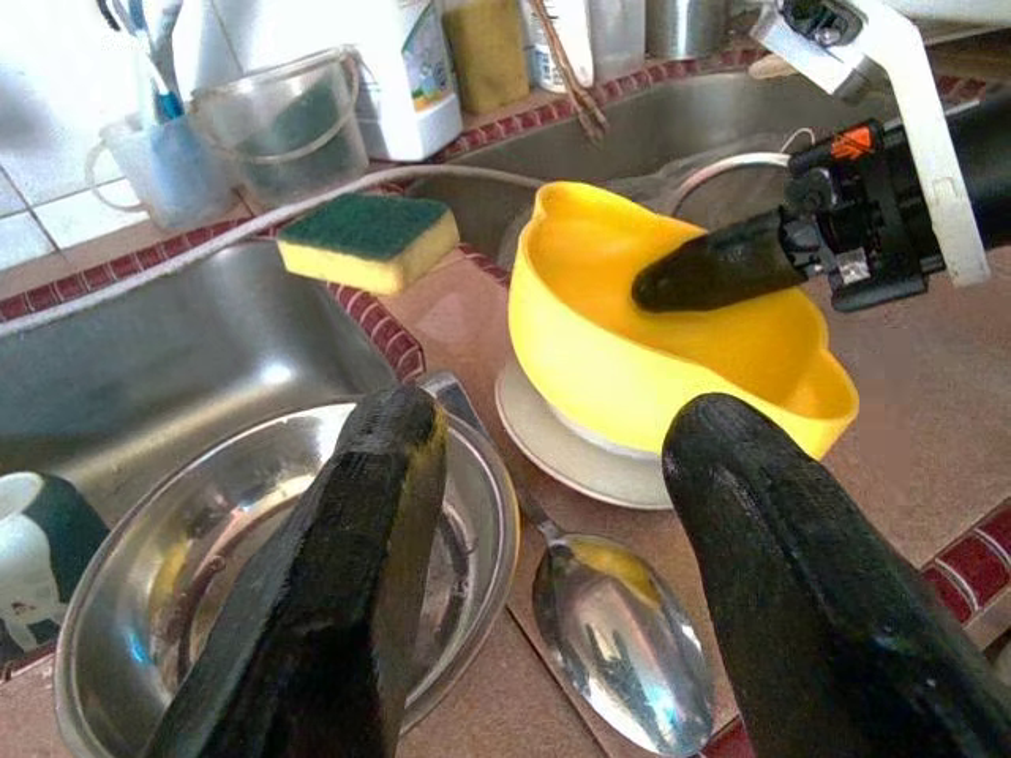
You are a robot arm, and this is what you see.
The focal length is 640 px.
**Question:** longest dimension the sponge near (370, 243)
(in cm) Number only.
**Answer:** 11.1

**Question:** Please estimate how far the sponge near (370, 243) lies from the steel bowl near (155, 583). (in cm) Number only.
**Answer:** 22.4

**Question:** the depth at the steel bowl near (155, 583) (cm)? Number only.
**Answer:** 22.7

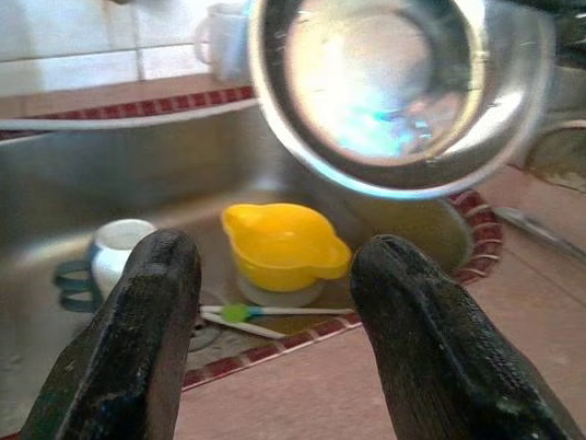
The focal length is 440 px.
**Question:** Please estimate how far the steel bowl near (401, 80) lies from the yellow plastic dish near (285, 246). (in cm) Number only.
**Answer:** 24.7

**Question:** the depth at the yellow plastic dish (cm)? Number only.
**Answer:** 45.5

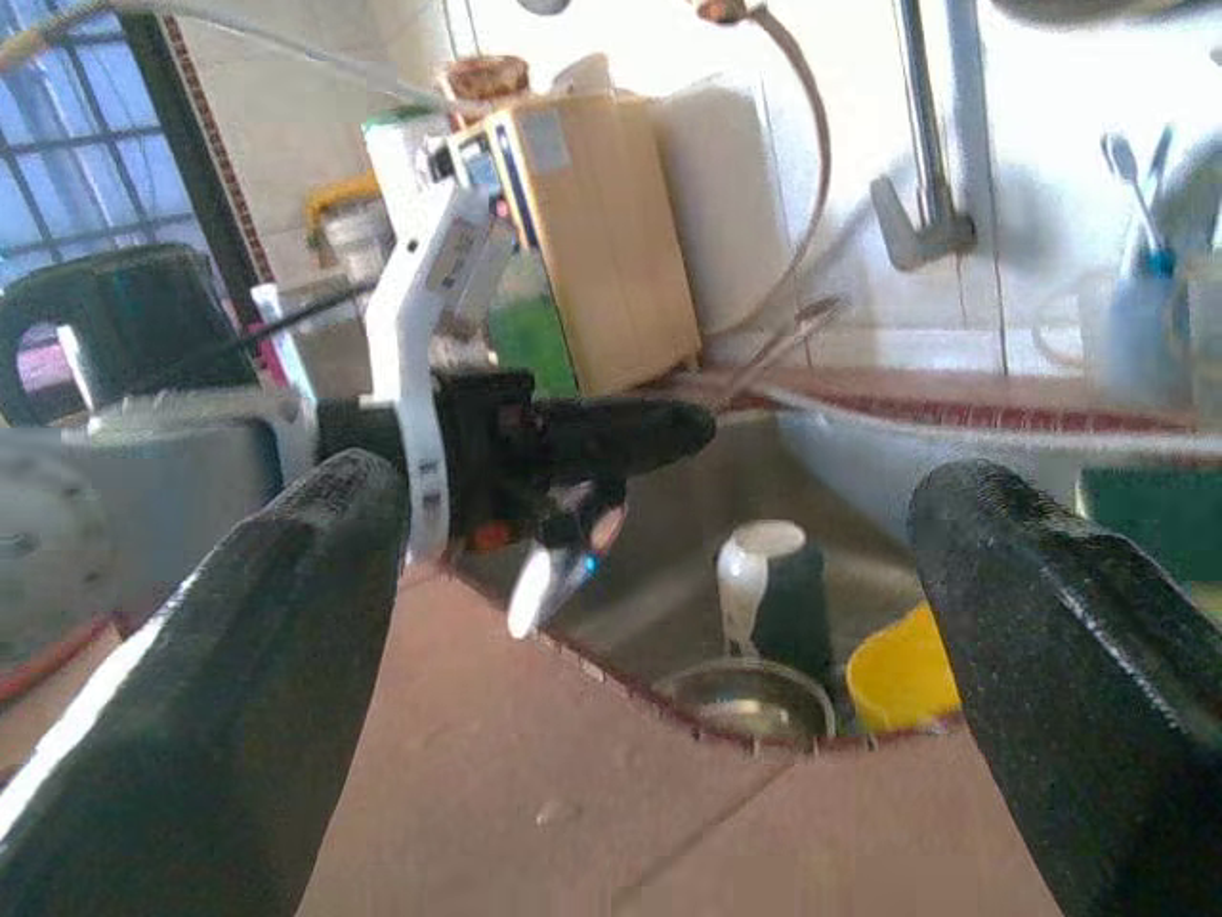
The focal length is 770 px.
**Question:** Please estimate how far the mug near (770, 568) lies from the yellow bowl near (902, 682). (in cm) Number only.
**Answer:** 11.6

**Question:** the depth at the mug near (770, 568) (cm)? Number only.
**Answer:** 53.8

